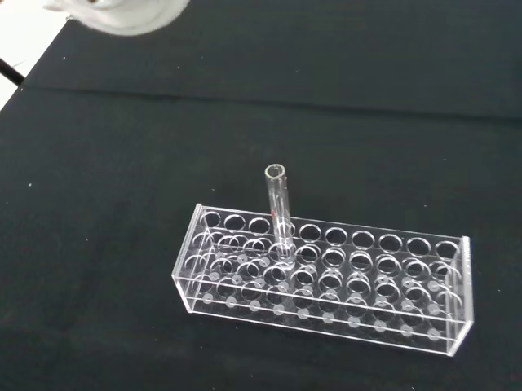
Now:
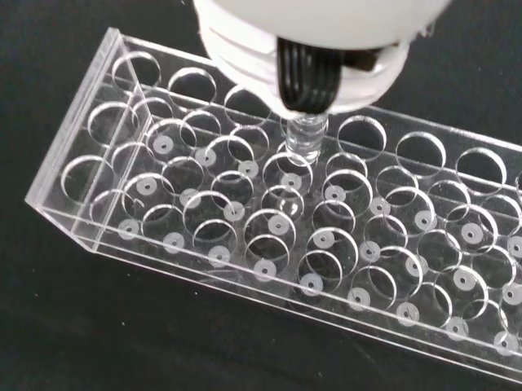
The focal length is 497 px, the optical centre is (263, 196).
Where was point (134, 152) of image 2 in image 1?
[207, 258]
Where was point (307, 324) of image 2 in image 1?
[303, 333]
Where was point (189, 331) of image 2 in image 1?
[244, 344]
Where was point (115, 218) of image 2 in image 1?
[200, 293]
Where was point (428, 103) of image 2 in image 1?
[353, 218]
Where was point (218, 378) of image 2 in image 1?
[261, 364]
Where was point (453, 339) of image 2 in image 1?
[378, 331]
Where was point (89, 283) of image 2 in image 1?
[191, 327]
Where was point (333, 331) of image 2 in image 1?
[317, 335]
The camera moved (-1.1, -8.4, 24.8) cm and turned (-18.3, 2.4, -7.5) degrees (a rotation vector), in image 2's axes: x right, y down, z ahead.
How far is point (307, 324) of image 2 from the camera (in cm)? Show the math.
Match in image 1: (303, 333)
Lens distortion: small
Without the rotation = (303, 333) rotated by (18.3, -2.4, 7.5) degrees = (274, 174)
Parallax in y = 174 - 324 = -150 px
Pixels from centre = 174 - 196 = -22 px
Depth = (focal length * move down - pixels from centre * move ahead) / parallax = (497 * (-8.4) - (-22) * 24.8) / (-150) = (-4174.8 - (-545.6)) / (-150) = -3629.2 / (-150) = 24.2 cm
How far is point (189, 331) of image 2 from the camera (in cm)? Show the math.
Match in image 1: (244, 344)
Lens distortion: small
Without the rotation = (244, 344) rotated by (18.3, -2.4, 7.5) degrees = (216, 177)
Parallax in y = 177 - 331 = -154 px
Pixels from centre = 177 - 196 = -19 px
Depth = (focal length * move down - pixels from centre * move ahead) / parallax = (497 * (-8.4) - (-19) * 24.8) / (-154) = (-4174.8 - (-471.2)) / (-154) = -3703.6 / (-154) = 24.0 cm
